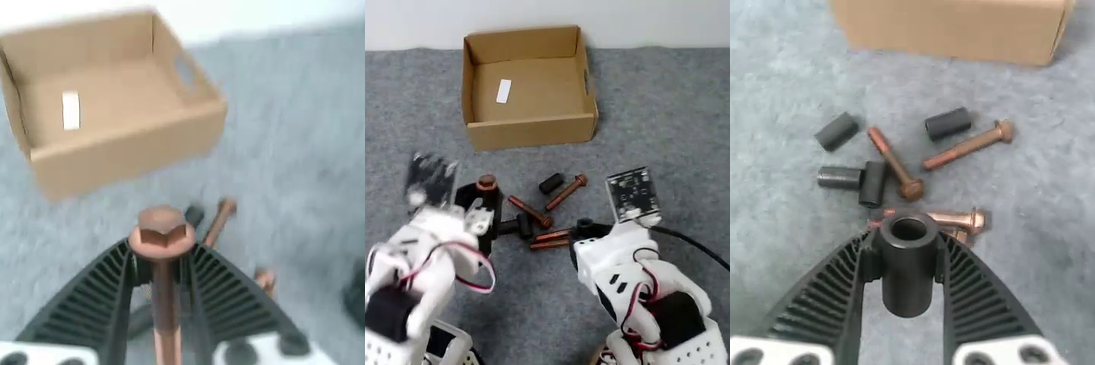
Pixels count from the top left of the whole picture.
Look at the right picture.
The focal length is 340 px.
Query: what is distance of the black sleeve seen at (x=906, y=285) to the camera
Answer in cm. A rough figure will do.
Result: 12
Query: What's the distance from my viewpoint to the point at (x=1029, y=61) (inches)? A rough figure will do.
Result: 11
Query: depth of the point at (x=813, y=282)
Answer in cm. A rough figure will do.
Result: 10
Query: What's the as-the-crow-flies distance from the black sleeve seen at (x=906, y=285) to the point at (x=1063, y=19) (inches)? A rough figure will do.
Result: 9
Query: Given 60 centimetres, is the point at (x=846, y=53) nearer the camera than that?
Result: yes
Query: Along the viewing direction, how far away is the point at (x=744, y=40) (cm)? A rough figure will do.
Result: 36
